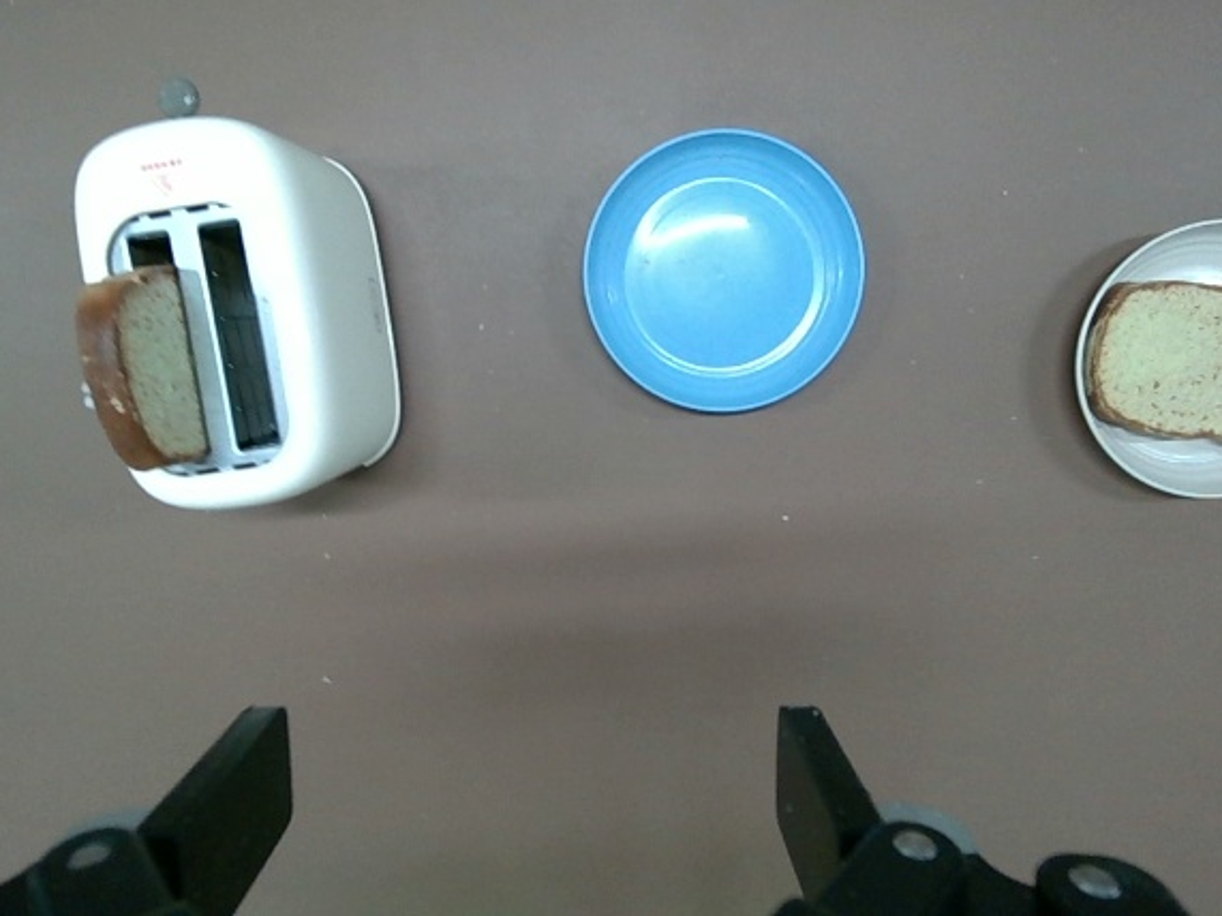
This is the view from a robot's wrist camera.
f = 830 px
Teleop here, how wide is the blue plate so I can set the jaws? Answer in cm.
roughly 19.7 centimeters

Give an estimate of the distance between the blue plate @ (722, 264) and the toaster @ (262, 221). Answer in cm.
roughly 31.3 centimeters

Can you tell how far the toaster is from the camera? Answer in cm.
roughly 45.8 centimeters

Which one is more distant from the lens: the slice @ (133, 317) or the blue plate?
the blue plate

Determine the length of the slice @ (133, 317). Answer in cm.
roughly 9.7 centimeters

